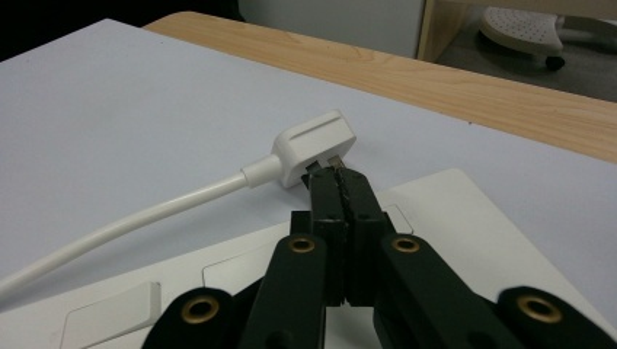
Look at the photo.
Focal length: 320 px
Query: Tell me the distance from the viewpoint to point x=224, y=99. (in centimeters) Roughly is fine. Number only.
Result: 23
Query: What is the range offset of point x=287, y=29 behind point x=587, y=176? (in centimeters) Roughly is fine. Number only.
Result: 130
Query: For point x=233, y=101 and point x=488, y=259, how much farther from the camera is the first? (in centimeters) Roughly is fine. Number only.
Result: 12
